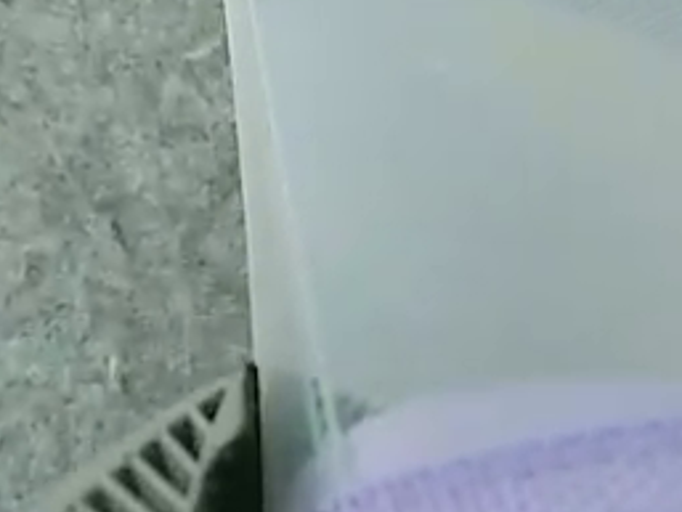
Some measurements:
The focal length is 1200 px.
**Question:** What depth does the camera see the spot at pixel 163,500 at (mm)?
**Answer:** 106mm

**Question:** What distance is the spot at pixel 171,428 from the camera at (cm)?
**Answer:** 11.8cm

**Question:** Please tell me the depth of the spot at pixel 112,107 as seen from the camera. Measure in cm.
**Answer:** 24.8cm

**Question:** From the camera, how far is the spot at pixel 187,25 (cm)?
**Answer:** 25.4cm

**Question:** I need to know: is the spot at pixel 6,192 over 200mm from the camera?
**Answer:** yes

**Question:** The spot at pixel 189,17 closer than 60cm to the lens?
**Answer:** yes

